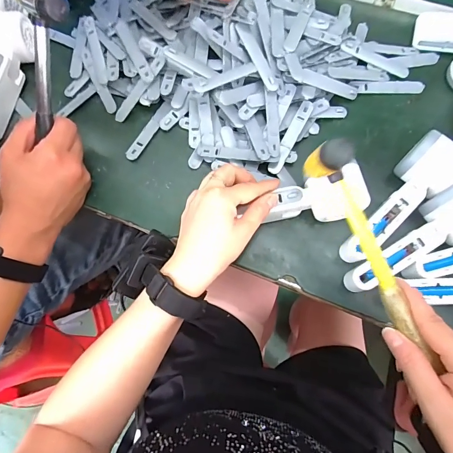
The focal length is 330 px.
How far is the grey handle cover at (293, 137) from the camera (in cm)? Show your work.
Edge pixels: (309, 101), (271, 173)
True size ≈ 9.5 cm
Size in the image = √((309 − 271)² + (173 − 101)²) = 81 px
Distance from the camera = focal length × true size ÷ size in the image = 330 × 9.5 ÷ 81 = 38.7 cm
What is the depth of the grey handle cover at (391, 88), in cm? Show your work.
Edge pixels: (350, 85), (425, 85)
True size ≈ 9.4 cm
Size in the image = 425 − 350 = 75 px
Distance from the camera = focal length × true size ÷ size in the image = 330 × 9.4 ÷ 75 = 41.4 cm
